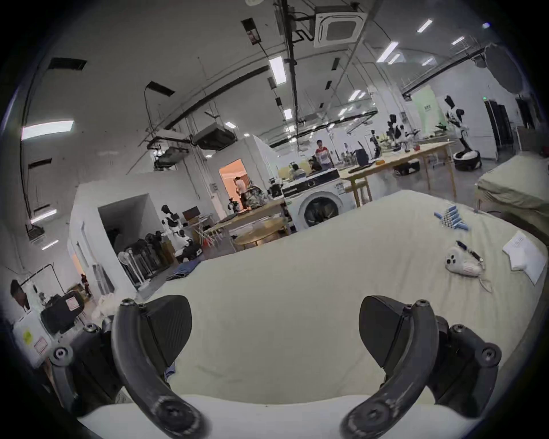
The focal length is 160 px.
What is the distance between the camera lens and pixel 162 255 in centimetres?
415.1

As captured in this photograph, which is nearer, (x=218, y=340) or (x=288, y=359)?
(x=288, y=359)

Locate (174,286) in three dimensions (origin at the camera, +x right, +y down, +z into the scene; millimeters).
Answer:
(-705, 475, 950)

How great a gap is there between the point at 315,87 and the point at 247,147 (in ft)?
17.456

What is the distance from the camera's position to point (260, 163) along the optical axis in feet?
20.599

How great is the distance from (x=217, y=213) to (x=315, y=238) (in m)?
5.921

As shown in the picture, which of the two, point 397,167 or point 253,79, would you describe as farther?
point 253,79

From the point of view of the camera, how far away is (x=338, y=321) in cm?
36.2

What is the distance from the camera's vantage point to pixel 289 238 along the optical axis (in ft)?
3.557

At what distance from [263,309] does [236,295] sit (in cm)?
19.6

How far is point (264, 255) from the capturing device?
0.978 meters

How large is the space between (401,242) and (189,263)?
1.449m

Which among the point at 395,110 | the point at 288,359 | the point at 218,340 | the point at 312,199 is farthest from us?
the point at 395,110

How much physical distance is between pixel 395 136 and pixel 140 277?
24.860 feet

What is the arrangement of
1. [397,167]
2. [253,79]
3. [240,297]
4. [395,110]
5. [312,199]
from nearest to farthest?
[240,297] → [312,199] → [397,167] → [395,110] → [253,79]

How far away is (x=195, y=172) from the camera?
593.0cm

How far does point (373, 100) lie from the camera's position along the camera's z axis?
458.4 centimetres

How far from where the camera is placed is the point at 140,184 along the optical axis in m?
3.933

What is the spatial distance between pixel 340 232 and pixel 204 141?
576.3 cm

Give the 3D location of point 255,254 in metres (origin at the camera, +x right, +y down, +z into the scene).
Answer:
(-0.127, 0.231, 1.049)

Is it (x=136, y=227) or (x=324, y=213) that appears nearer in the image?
(x=324, y=213)

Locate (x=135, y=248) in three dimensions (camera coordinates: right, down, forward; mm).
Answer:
(-3953, 815, 3494)

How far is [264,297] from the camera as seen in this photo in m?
0.587
